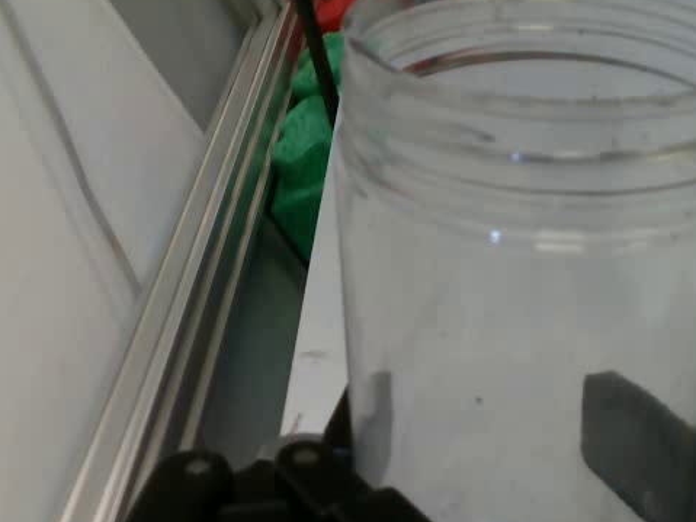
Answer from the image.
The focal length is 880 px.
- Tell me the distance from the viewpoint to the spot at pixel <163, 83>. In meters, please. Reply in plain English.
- As far as I can tell, the spot at pixel <163, 83> is 0.922 m from the camera.
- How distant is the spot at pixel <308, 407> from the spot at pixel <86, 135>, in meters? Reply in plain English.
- Measured in 3D, the distance from the spot at pixel <86, 135> to the spot at pixel <308, 407> is 0.393 m.
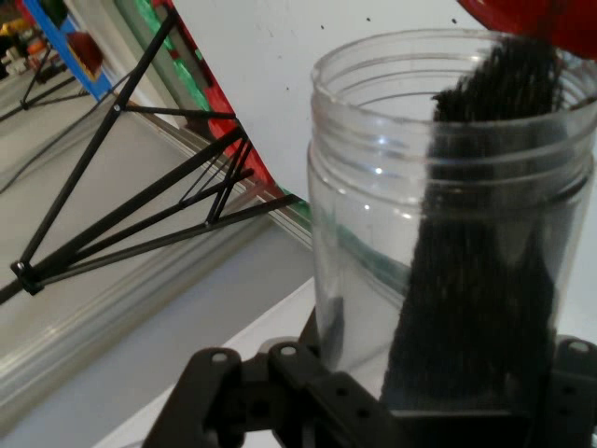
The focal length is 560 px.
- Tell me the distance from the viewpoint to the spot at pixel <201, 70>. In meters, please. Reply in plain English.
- As far as I can tell, the spot at pixel <201, 70> is 1.016 m from the camera.
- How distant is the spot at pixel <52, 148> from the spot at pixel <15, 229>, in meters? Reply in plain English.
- Measured in 3D, the distance from the spot at pixel <15, 229> to the spot at pixel <52, 148> is 0.807 m.
